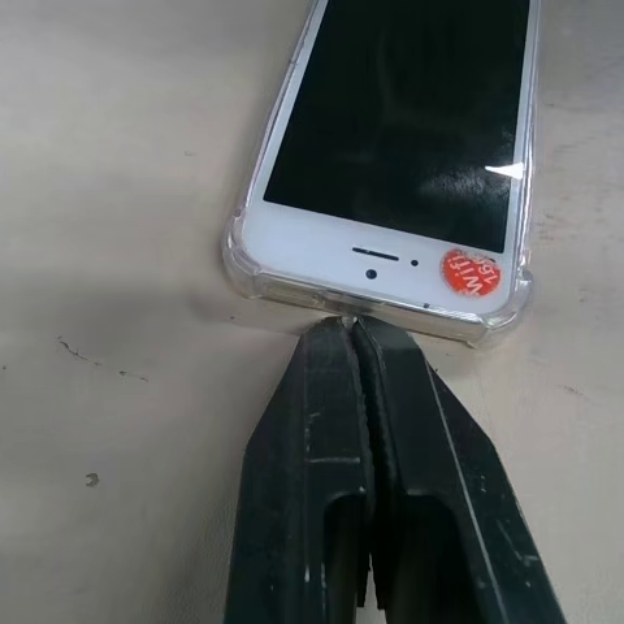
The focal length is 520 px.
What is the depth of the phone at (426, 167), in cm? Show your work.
Physical size ≈ 6.2 cm
Edge pixels: (257, 163), (530, 171)
Size in the image = sqrt((530 - 257)^2 + (171 - 163)^2) = 273 px
Distance = focal length * physical size / size in the image = 520 * 6.2 / 273 = 11.8 cm
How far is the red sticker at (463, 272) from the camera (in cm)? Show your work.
Physical size ≈ 1.2 cm
Edge pixels: (441, 267), (499, 281)
Size in the image = sqrt((499 - 441)^2 + (281 - 267)^2) = 60 px
Distance = focal length * physical size / size in the image = 520 * 1.2 / 60 = 10.4 cm
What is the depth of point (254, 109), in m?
0.127
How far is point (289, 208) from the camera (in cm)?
10.9
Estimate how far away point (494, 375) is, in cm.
9.9
